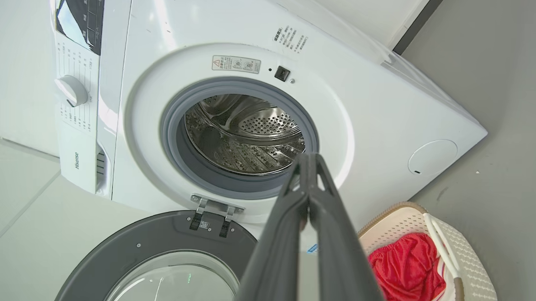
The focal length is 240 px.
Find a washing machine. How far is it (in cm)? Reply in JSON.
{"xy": [220, 79], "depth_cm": 43.3}
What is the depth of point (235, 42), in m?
0.371
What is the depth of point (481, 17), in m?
0.685
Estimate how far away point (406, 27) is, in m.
0.920
